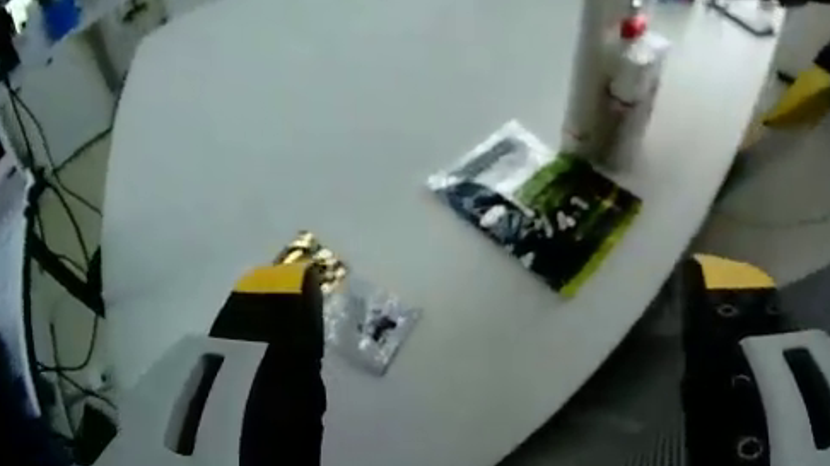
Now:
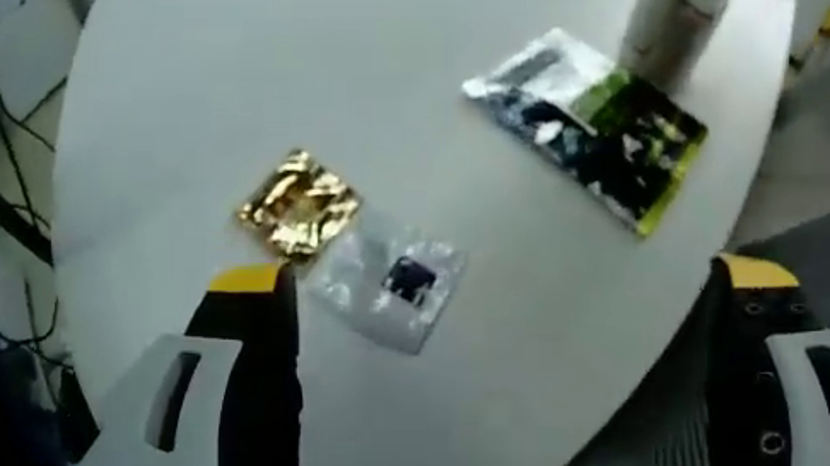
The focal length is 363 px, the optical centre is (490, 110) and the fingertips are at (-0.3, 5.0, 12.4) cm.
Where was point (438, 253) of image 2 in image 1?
[399, 307]
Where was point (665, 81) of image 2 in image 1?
[603, 162]
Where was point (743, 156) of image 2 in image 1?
[683, 218]
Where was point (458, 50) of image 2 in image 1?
[429, 147]
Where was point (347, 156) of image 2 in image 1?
[339, 233]
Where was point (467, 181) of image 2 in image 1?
[425, 256]
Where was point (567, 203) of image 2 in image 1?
[505, 273]
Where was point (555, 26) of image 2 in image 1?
[513, 117]
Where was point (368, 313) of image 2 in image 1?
[347, 347]
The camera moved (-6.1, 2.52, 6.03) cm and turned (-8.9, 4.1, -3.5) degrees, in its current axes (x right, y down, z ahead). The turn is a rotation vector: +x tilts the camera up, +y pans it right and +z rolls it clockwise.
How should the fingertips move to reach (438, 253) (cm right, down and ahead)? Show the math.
Match in image 1: (399, 307)
Lens distortion: too large to triangulate
Depth ≈ 17.9 cm
Right of the camera ≈ -2.7 cm
Down from the camera ≈ 7.5 cm
From the fingertips = (right, down, depth) - fingertips = (-2.7, 7.5, 17.9) - (-0.3, 5.0, 12.4) = (-2.4, 2.5, 5.5) cm
Would closing now pinch that exact spot? no
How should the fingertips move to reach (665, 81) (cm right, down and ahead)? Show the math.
Match in image 1: (603, 162)
Lens distortion: too large to triangulate
Depth ≈ 27.3 cm
Right of the camera ≈ 14.3 cm
Down from the camera ≈ -2.4 cm
From the fingertips = (right, down, depth) - fingertips = (14.3, -2.4, 27.3) - (-0.3, 5.0, 12.4) = (14.6, -7.4, 14.9) cm
Would closing now pinch that exact spot? no
